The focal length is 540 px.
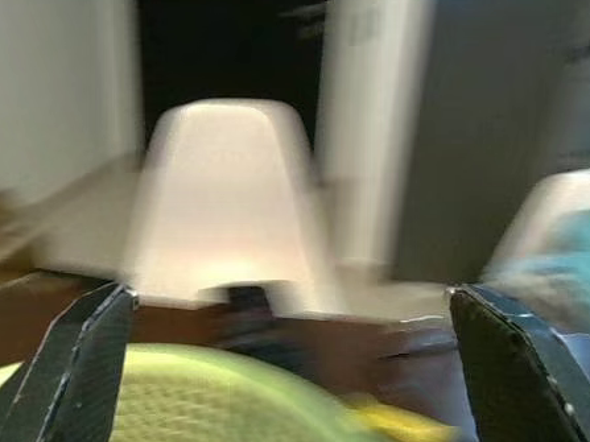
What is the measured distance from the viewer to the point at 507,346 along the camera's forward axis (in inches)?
3.43

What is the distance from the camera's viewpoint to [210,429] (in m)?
0.309

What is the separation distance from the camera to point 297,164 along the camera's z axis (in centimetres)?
113.4

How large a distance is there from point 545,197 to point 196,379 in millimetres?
866

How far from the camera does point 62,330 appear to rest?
3.27 inches

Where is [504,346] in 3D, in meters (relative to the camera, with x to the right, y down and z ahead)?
(0.033, 0.020, 0.088)

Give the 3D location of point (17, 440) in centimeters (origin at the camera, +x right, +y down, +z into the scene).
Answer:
(-3.4, 2.7, 6.4)

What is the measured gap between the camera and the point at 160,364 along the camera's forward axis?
0.316 m

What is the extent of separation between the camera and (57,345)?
79 millimetres

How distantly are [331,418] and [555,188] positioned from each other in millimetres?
908

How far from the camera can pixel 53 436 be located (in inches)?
2.63

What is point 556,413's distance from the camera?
7.5cm

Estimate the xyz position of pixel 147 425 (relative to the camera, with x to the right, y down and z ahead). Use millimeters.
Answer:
(-88, 122, 313)

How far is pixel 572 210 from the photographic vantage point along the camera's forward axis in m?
0.945

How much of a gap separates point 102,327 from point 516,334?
66 mm
